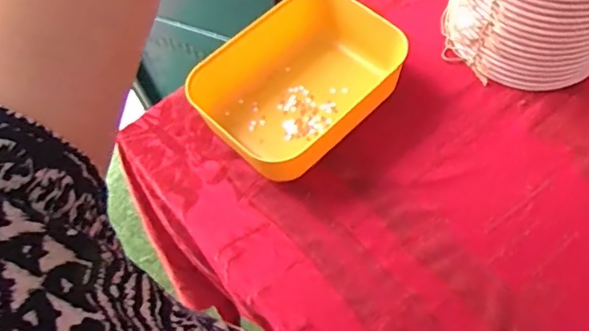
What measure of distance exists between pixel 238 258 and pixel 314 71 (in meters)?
0.21

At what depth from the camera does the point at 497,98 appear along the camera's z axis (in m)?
0.52

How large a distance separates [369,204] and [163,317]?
10.81 inches

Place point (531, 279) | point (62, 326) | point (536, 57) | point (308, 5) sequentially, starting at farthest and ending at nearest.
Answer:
point (308, 5) → point (536, 57) → point (531, 279) → point (62, 326)

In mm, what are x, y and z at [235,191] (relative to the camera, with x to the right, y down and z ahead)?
(-55, 24, 502)

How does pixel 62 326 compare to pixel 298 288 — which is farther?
pixel 298 288

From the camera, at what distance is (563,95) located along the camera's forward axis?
50.9 cm

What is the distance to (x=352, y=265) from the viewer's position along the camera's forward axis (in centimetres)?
45.3

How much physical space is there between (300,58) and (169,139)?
15.9 cm

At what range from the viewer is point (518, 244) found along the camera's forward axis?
44.2 centimetres

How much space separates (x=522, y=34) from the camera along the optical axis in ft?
1.51

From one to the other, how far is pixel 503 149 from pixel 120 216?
122.0cm

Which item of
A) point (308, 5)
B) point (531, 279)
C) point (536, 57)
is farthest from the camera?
point (308, 5)

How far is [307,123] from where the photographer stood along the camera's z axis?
528 millimetres

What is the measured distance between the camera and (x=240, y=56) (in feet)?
1.74

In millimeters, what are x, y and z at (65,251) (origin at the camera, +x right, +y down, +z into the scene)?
(-85, 32, 204)

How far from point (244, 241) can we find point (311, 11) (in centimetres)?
24.1

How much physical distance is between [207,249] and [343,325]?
142 millimetres

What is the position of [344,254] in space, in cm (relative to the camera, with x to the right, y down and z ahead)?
(4.4, 7.8, 46.0)

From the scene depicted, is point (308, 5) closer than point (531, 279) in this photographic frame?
No

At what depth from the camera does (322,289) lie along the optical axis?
17.50 inches

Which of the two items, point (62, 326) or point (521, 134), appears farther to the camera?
point (521, 134)

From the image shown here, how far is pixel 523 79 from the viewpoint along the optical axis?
0.51 metres
